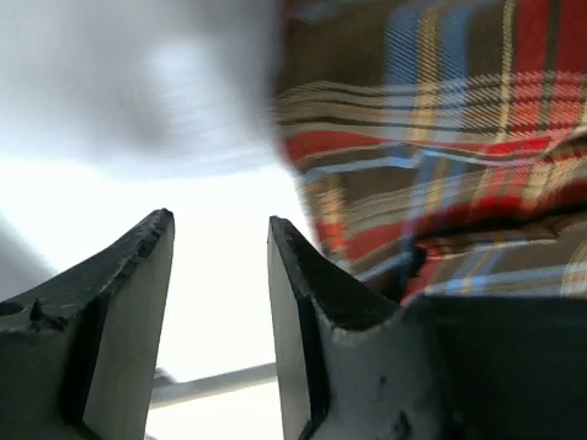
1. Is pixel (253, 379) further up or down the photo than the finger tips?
Down
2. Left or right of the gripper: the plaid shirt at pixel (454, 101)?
Right
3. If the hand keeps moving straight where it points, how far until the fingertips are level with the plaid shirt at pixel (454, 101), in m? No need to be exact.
0.03 m
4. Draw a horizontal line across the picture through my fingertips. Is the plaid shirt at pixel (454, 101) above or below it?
Above
